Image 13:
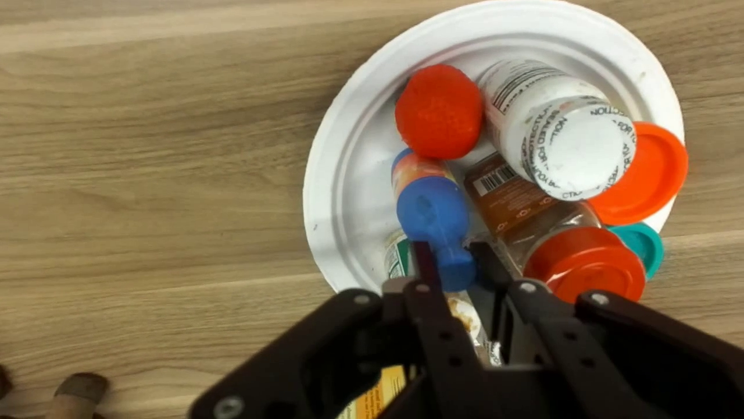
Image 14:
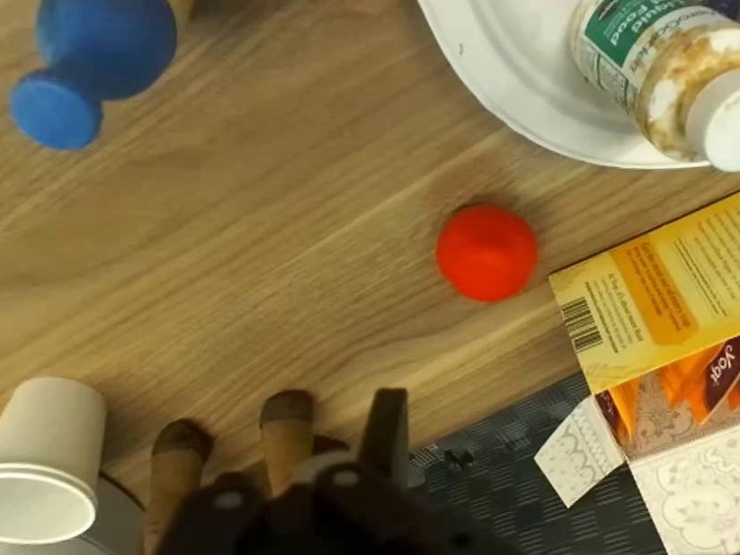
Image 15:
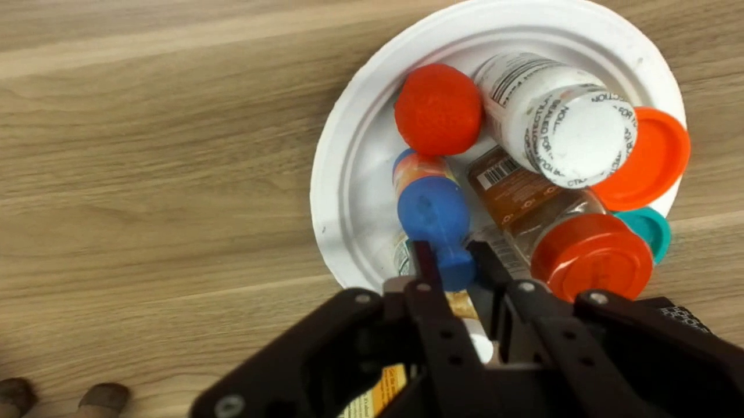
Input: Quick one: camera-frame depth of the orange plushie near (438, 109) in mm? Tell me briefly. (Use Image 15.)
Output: That's 197 mm.
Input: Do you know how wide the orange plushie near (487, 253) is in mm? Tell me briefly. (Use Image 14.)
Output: 45 mm, roughly.
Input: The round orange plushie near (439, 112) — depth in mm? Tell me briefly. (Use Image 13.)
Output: Around 196 mm.
